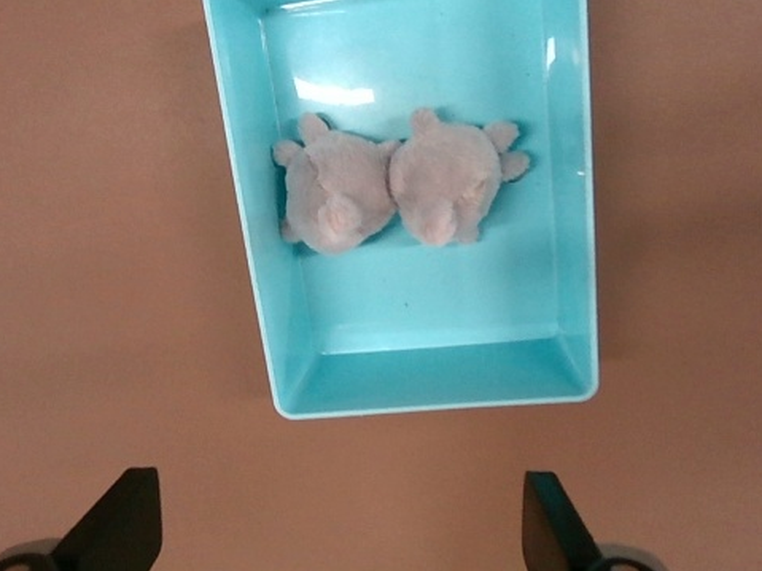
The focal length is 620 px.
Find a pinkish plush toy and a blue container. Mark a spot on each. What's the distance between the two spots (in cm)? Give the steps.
Pinkish plush toy: at (447, 170), depth ~ 44.0 cm
Blue container: at (465, 24), depth ~ 47.8 cm
Offset in the image plane ~ 12.2 cm
Depth offset = 47.8 - 44.0 = 3.8 cm
Straight-line distance = sqrt(offset in the image plane**2 + depth offset**2) = sqrt(12.2**2 + 3.8**2) = 12.8 cm
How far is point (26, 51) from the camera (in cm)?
51.2
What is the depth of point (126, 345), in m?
0.580
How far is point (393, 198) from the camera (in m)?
0.470
